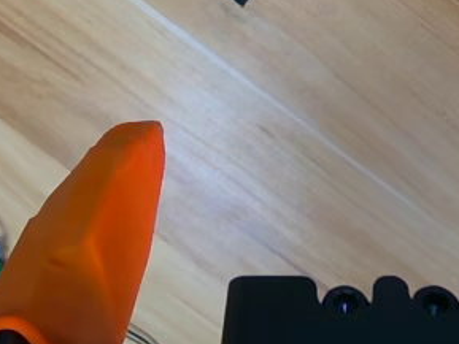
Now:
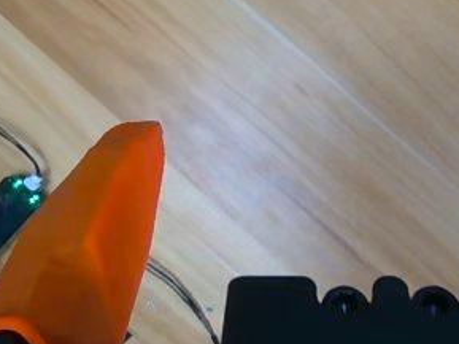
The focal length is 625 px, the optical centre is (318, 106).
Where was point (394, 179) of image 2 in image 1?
[370, 217]
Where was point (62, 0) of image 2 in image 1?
[5, 55]
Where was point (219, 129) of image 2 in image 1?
[184, 178]
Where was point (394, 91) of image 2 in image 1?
[364, 125]
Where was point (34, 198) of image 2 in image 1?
out of view
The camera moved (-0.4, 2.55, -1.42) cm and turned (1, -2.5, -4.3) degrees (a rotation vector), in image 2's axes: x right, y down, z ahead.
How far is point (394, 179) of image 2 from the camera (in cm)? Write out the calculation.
In image 1: (370, 217)
Lens distortion: small
With the camera's turn undone = (370, 217) rotated by (-1, 2.5, 4.3) degrees = (389, 233)
Parallax in y = 233 − 179 = 54 px
Pixels from centre = 233 − 106 = 127 px
Depth = (focal length × move down − pixels from centre × move ahead) / parallax = (625 × 2.55 − 127 × (-1.42)) / 54 = (1593.75 − (-180.34)) / 54 = 1774.09 / 54 = 32.9 cm
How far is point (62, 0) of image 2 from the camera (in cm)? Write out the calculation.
In image 1: (5, 55)
Lens distortion: small
With the camera's turn undone = (5, 55) rotated by (-1, 2.5, 4.3) degrees = (43, 45)
Parallax in y = 45 − 0 = 45 px
Pixels from centre = 45 − 106 = -61 px
Depth = (focal length × move down − pixels from centre × move ahead) / parallax = (625 × 2.55 − (-61) × (-1.42)) / 45 = (1593.75 − 86.62) / 45 = 1507.13 / 45 = 33.5 cm
